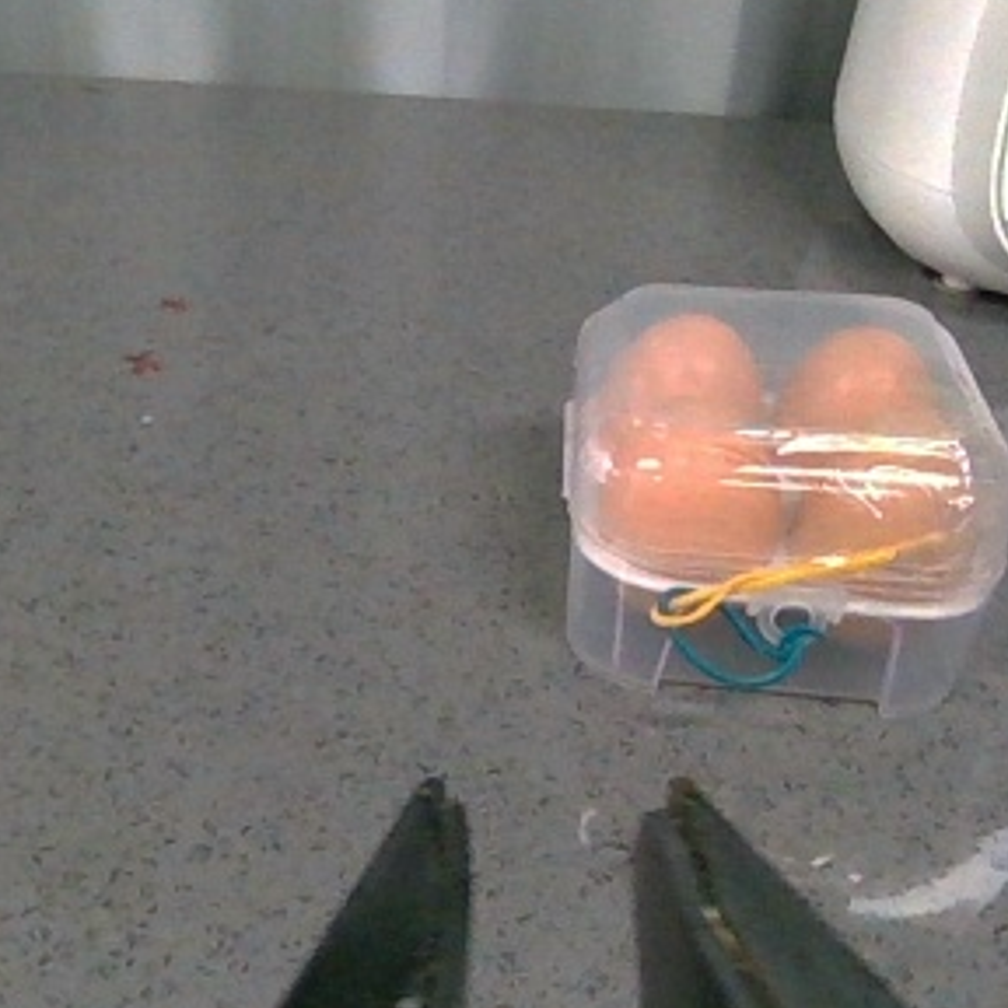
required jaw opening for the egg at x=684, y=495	40 millimetres.
